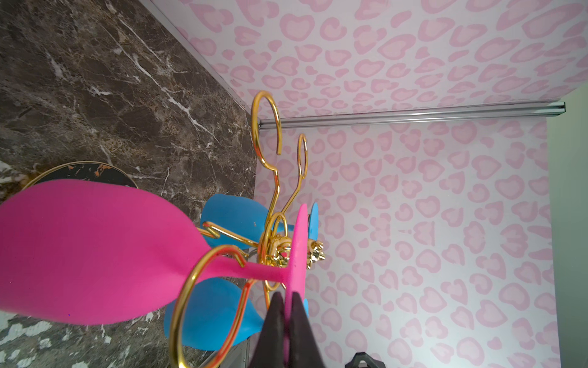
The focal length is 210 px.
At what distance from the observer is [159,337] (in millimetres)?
412

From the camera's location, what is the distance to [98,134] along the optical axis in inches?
11.67

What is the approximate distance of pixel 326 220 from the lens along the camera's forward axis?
31.87 inches

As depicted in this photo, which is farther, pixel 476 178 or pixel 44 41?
pixel 476 178

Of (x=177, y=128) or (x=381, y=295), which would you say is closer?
(x=177, y=128)

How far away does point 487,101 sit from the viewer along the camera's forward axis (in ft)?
2.202

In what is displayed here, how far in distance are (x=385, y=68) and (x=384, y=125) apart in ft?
0.869

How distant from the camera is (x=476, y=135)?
71.2 cm

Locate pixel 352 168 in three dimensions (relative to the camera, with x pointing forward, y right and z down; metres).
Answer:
(0.805, 0.221, -0.056)

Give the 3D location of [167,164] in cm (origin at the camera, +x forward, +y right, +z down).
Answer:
(41.6, -25.9, -3.7)

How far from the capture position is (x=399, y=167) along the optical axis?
0.763m

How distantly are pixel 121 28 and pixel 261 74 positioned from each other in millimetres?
337

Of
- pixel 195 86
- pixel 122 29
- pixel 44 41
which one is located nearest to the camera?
pixel 44 41

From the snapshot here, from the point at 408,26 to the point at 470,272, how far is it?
68.9cm

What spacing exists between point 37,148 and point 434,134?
3.110 feet

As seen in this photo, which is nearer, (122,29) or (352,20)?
(122,29)

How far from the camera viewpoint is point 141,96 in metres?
0.357

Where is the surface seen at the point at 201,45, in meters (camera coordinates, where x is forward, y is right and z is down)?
(0.496, -0.224, -0.314)

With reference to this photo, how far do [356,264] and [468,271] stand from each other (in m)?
0.334

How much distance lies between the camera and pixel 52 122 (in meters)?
0.247

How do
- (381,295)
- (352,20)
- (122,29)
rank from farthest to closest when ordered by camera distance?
(381,295) → (352,20) → (122,29)

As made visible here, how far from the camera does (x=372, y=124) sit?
801mm

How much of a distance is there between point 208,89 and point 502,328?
41.42 inches
